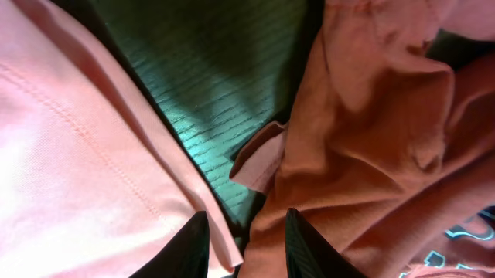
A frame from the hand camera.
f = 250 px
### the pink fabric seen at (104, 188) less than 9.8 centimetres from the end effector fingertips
Yes

